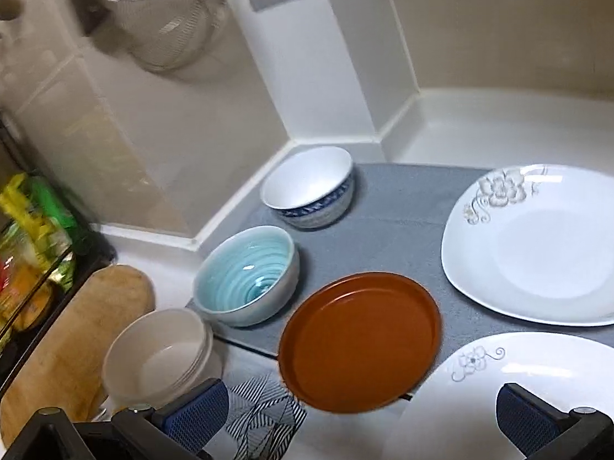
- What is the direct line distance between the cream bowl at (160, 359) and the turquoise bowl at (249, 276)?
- approx. 139mm
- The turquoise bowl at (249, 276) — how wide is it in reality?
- approx. 124mm
